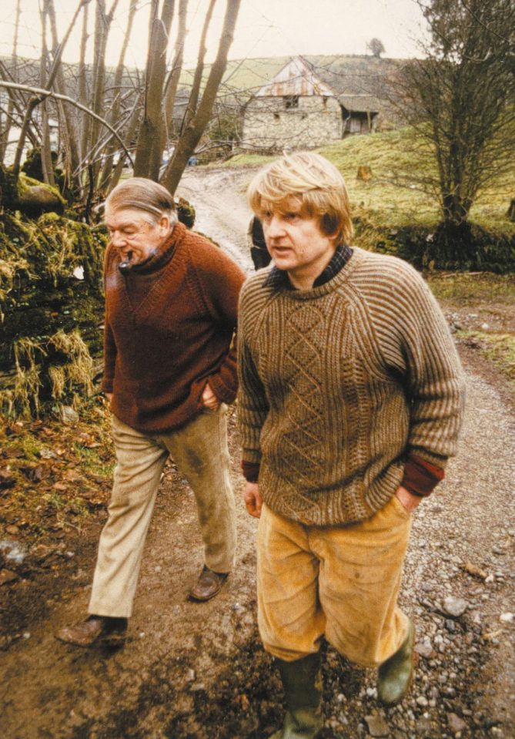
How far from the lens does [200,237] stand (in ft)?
8.07

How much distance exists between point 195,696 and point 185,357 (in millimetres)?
1590

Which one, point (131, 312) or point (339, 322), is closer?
point (339, 322)

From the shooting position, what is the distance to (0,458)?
3.50 m

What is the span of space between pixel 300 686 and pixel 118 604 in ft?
3.26

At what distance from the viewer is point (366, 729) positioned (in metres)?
2.08

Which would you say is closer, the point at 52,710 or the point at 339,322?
the point at 339,322

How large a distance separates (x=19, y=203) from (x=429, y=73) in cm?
965

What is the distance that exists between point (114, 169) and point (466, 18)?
8229mm

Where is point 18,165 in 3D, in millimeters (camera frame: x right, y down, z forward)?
(-1918, -1639, 3818)

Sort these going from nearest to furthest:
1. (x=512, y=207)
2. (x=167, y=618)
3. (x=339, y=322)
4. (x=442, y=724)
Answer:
(x=339, y=322) → (x=442, y=724) → (x=167, y=618) → (x=512, y=207)

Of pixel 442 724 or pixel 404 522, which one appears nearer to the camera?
pixel 404 522

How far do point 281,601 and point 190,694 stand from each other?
0.84m

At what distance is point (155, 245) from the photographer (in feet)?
7.34

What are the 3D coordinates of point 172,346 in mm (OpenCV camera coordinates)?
(-416, -112, 2311)

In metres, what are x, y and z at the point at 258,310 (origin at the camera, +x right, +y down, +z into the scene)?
(0.00, -0.21, 1.70)

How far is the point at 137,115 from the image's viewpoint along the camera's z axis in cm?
599

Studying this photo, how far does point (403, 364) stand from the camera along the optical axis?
59.5 inches

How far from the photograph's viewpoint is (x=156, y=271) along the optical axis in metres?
2.26

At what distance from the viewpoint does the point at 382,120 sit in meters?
36.5

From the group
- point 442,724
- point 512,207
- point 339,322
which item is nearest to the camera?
point 339,322

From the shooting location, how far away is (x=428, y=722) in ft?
6.93

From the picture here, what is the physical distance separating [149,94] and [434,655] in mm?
4666
